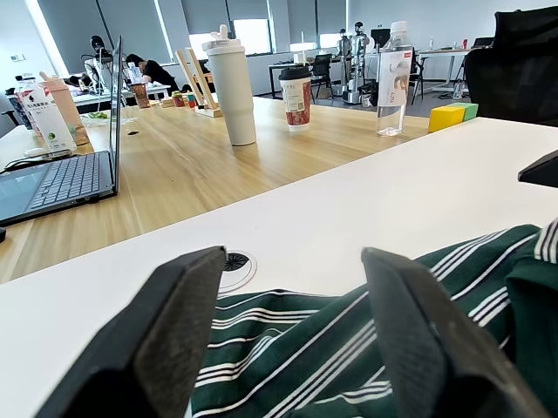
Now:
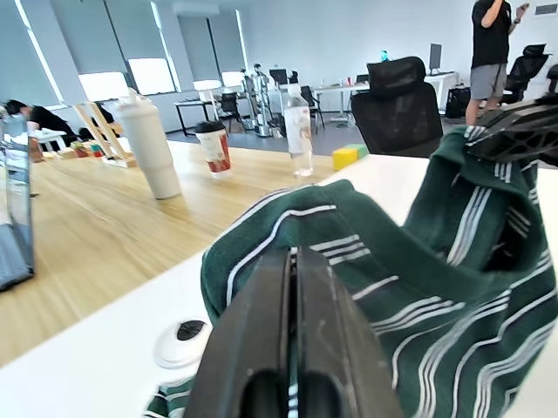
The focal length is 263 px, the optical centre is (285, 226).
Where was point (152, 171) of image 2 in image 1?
[231, 115]
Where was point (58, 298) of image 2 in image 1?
[131, 214]
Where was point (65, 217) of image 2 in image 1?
[153, 151]
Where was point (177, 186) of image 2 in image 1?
[253, 135]
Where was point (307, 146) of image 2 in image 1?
[401, 100]
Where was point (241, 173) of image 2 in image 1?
[319, 129]
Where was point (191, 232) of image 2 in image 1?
[256, 177]
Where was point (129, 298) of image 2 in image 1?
[186, 224]
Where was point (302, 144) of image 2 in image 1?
[396, 96]
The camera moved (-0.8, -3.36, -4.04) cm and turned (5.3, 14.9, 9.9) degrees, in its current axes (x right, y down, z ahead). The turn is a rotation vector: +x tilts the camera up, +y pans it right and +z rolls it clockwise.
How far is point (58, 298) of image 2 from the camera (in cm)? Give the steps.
Match in image 1: (131, 214)
Lens distortion: small
With the camera's turn undone = (131, 214) rotated by (-5.3, -14.9, -9.9) degrees = (21, 278)
Parallax in x = 21 - 58 = -37 px
Pixels from centre = 21 - 285 = -264 px
Depth = (focal length × move right - pixels from centre × move ahead) / parallax = (263 × (-0.8) - (-264) × (-4.04)) / (-37) = (-210.4 - 1066.56) / (-37) = -1276.96 / (-37) = 34.5 cm
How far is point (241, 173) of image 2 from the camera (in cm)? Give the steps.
Match in image 1: (319, 129)
Lens distortion: small
With the camera's turn undone = (319, 129) rotated by (-5.3, -14.9, -9.9) degrees = (236, 157)
Parallax in y = 157 - 173 = -16 px
Pixels from centre = 157 - 226 = -69 px
Depth = (focal length × move down - pixels from centre × move ahead) / parallax = (263 × (-3.36) - (-69) × (-4.04)) / (-16) = (-883.68 - 278.76) / (-16) = -1162.44 / (-16) = 72.7 cm
